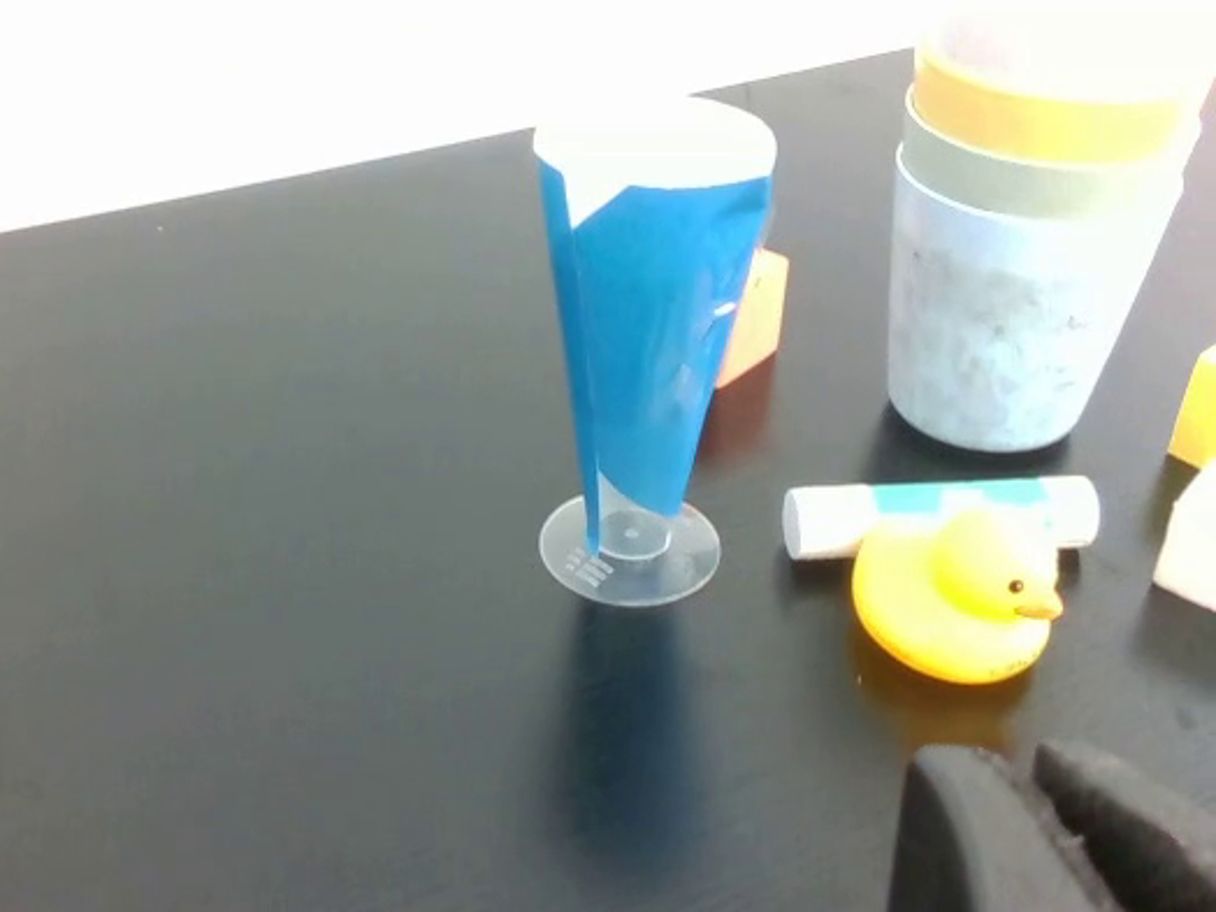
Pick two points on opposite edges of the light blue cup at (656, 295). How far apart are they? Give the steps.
Real span ~ 13.5 cm
Opposite edges: (653, 103), (662, 602)
Span in pixels = sqrt((662 - 653)**2 + (602 - 103)**2) = 499 px
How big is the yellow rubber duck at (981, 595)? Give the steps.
Real span ~ 4.8 cm
Opposite edges: (858, 606), (1055, 589)
Span in pixels = sqrt((1055 - 858)**2 + (606 - 589)**2) = 198 px
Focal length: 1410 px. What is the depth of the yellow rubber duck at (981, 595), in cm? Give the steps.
Depth = focal length * real span / span in pixels = 1410 * 4.8 / 198 = 34.2 cm
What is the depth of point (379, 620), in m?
0.386
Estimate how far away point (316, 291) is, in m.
0.548
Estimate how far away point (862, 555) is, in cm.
38.6
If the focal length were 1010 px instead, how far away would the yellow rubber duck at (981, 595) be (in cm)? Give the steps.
Depth = focal length * real span / span in pixels = 1010 * 4.8 / 198 = 24.5 cm
